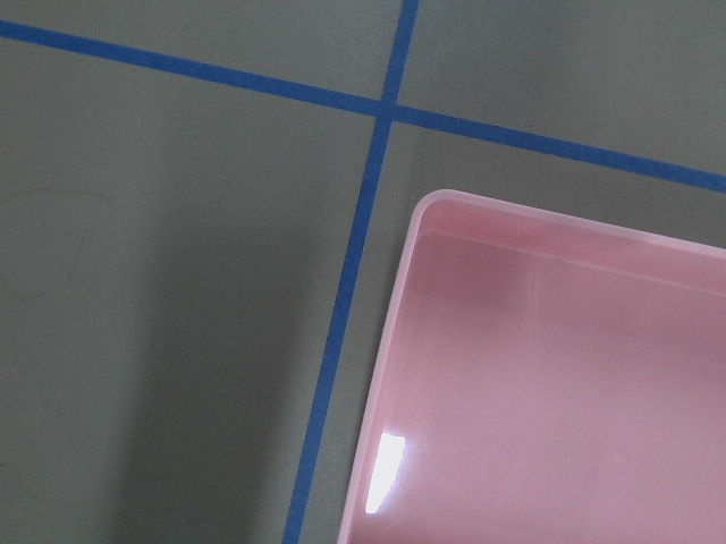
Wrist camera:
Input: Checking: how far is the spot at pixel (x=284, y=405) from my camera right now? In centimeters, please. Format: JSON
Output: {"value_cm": 32.5}
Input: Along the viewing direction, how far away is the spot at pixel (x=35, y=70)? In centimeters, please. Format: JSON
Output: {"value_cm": 32.4}
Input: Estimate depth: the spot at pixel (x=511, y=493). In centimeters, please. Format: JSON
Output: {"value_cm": 31.9}
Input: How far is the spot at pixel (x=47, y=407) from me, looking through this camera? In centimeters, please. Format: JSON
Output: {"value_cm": 32.7}
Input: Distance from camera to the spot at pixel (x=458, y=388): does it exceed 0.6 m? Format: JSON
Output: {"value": false}
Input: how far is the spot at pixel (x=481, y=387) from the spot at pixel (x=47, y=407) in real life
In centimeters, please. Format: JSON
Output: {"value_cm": 27.0}
